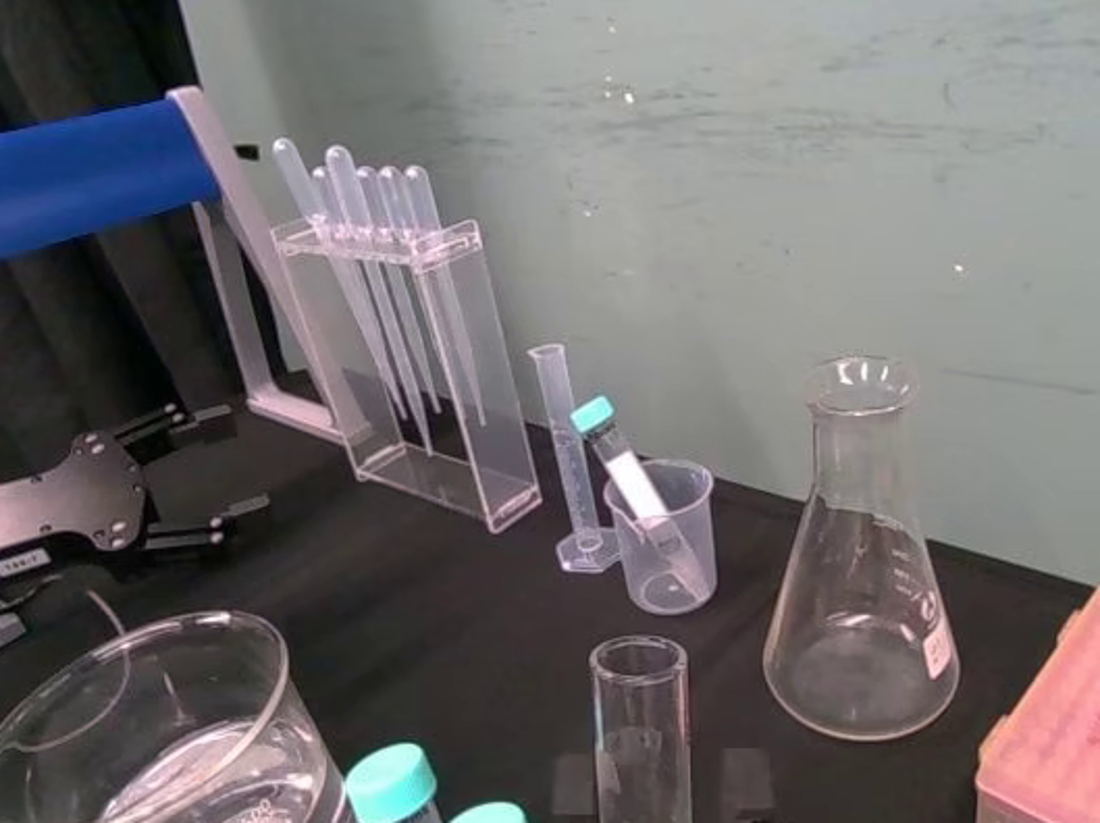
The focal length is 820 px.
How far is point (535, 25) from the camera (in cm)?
80.3
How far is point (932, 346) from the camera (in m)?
0.681
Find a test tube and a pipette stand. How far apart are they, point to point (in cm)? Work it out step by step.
Test tube: pixel (391, 784), depth ≈ 20.8 cm
Pipette stand: pixel (439, 264), depth ≈ 45.4 cm
Offset in the image plane ≈ 20.6 cm
Depth offset = 45.4 − 20.8 = 24.6 cm
Straight-line distance = √(offset in the image plane² + depth offset²) = √(20.6² + 24.6²) = 32.1 cm
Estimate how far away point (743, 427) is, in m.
0.875
